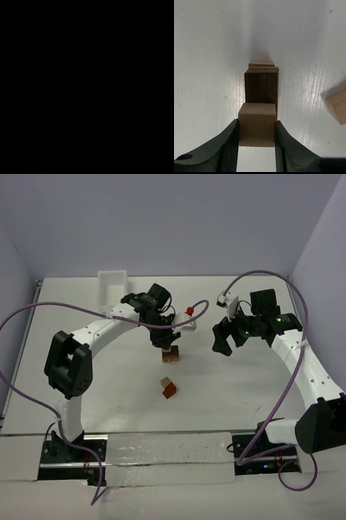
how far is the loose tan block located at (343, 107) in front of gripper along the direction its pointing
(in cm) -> ~5.3 cm
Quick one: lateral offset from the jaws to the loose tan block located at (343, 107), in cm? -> Right by 10.1 cm
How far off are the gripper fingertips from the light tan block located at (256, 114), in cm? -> ~1.3 cm
